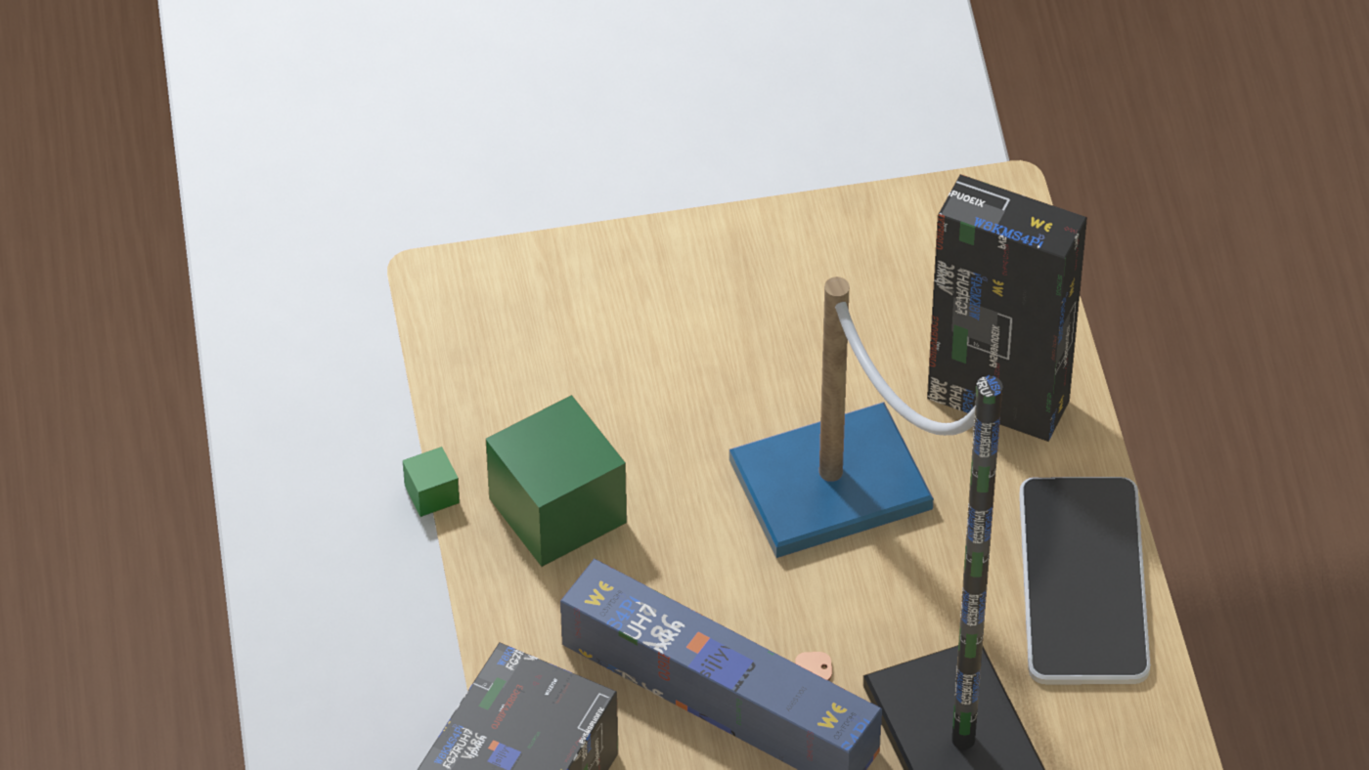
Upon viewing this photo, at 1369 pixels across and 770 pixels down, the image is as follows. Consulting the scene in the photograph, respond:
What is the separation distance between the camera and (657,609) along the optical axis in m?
2.888

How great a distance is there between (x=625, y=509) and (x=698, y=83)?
1.170 ft

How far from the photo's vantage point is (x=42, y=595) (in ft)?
12.965

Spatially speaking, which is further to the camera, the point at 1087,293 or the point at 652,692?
the point at 1087,293

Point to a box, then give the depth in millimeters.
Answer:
(718, 673), 2860 millimeters

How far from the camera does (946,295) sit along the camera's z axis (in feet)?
9.687

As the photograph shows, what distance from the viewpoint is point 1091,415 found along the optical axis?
3.032 metres

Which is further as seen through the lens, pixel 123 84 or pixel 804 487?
pixel 123 84

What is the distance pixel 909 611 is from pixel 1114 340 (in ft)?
3.924

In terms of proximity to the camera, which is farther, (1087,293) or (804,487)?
(1087,293)

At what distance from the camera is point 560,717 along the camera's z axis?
2818 mm

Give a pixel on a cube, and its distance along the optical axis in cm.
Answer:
[556, 480], 292.8 cm

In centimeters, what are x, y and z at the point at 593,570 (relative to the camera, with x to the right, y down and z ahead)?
(-5.4, 10.9, 290.5)

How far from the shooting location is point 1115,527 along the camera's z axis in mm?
2970

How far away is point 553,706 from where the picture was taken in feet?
9.261

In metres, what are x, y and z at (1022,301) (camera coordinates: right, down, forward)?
(0.200, -0.050, 2.925)

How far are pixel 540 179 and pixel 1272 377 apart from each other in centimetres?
110.3

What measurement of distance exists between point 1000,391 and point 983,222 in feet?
1.019

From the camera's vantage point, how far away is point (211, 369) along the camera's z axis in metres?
3.058
